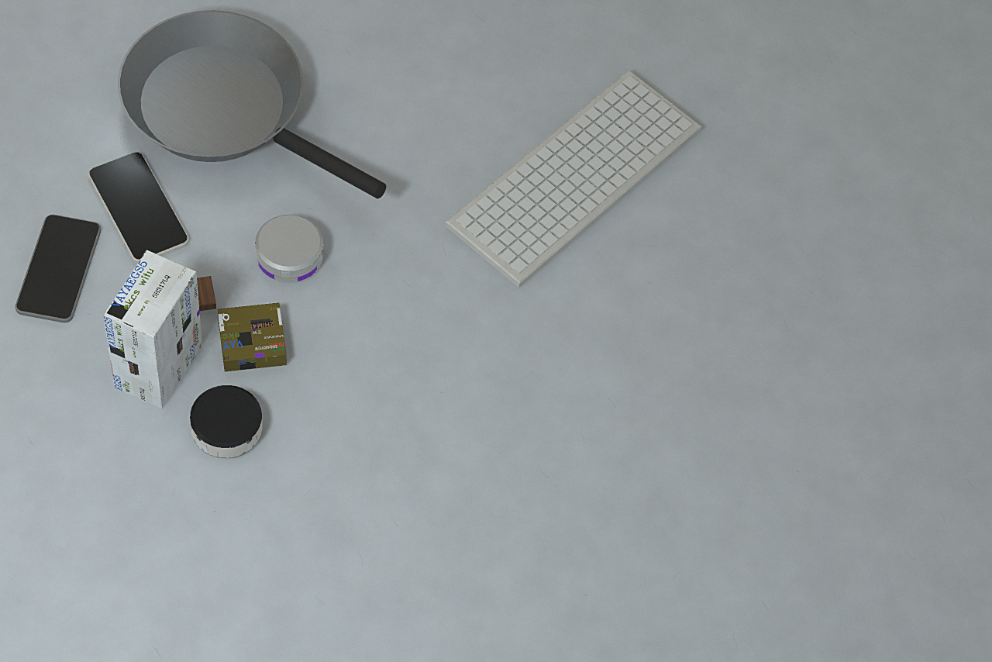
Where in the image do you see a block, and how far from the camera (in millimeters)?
(205, 294), 2602 millimeters

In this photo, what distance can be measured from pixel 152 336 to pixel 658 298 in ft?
2.17

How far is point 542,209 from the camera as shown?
270.8 centimetres

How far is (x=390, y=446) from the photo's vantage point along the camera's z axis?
8.295ft

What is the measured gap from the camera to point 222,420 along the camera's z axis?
2489 mm

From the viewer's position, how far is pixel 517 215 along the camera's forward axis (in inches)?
106.16

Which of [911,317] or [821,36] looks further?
[821,36]

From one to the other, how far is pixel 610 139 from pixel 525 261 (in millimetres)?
227

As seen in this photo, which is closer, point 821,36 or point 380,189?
point 380,189

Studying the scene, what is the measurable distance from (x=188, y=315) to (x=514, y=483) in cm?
43.5

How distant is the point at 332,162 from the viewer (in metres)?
2.66

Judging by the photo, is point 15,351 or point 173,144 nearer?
point 15,351

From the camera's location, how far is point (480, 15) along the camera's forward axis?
2884mm

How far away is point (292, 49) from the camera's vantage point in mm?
2772

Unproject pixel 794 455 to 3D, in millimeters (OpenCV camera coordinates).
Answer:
(365, 152, 2565)

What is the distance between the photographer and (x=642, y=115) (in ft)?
9.19

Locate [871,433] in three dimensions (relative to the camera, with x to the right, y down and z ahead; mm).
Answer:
(463, 127, 2590)

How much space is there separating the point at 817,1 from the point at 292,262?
0.86 metres
